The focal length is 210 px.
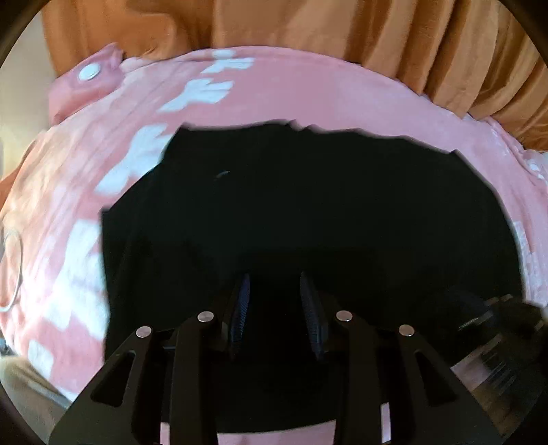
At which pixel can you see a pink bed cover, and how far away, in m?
[308, 89], 0.260 m

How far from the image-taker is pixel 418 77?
295 mm

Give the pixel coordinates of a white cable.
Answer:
(21, 256)

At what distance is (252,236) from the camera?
5.51 inches

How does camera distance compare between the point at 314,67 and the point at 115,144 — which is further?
the point at 314,67

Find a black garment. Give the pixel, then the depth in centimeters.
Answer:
(308, 205), 15.3 centimeters

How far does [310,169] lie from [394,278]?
0.355 ft

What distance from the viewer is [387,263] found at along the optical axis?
0.13 metres

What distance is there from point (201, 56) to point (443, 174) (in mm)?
454

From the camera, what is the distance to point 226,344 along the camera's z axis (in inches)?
2.53

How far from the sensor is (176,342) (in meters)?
0.06

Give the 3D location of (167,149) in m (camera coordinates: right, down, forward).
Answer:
(-0.107, -0.075, 0.182)

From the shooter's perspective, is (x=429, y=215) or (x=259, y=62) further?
(x=259, y=62)

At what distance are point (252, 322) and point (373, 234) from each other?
0.340ft

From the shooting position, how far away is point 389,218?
0.495ft

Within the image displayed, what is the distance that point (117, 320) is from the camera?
0.332 ft

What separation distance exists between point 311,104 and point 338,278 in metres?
0.22

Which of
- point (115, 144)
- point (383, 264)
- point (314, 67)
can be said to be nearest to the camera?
point (383, 264)

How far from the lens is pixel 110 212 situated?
0.14 metres

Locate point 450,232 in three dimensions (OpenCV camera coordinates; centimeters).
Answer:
(16.5, 0.8, 14.7)

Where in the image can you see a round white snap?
[89,72]
